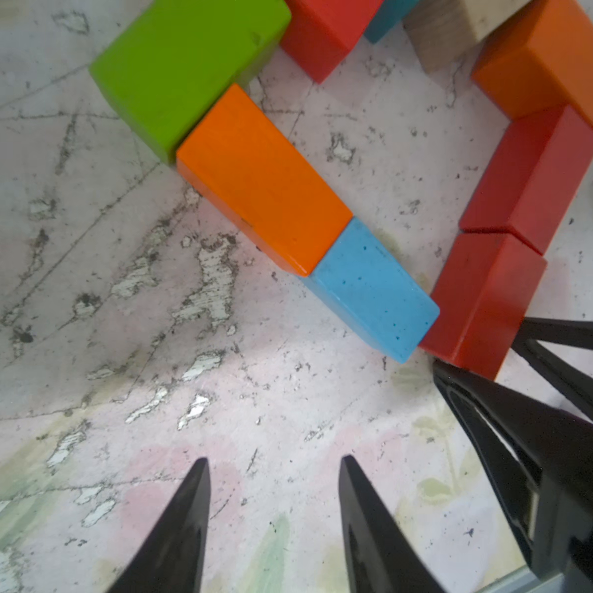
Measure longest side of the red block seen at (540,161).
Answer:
Maybe 5.9 cm.
